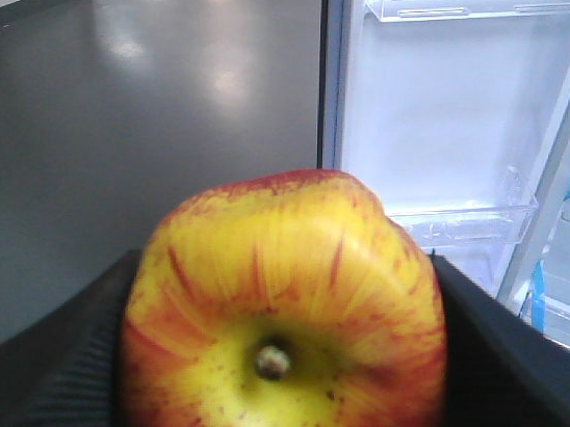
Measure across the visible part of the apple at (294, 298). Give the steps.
Physical span ≈ 5.6 cm
Edge pixels: (129, 298), (440, 298)
Span in pixels = 440 − 129 = 311 px
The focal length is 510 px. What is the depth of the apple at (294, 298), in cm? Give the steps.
Distance from the camera = focal length × physical span / span in pixels = 510 × 5.6 / 311 = 9.2 cm
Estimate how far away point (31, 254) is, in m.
1.781
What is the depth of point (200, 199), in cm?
9.9
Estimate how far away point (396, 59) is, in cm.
69.8
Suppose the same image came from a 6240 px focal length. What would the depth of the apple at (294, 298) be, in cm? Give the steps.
Distance from the camera = focal length × physical span / span in pixels = 6240 × 5.6 / 311 = 112.4 cm
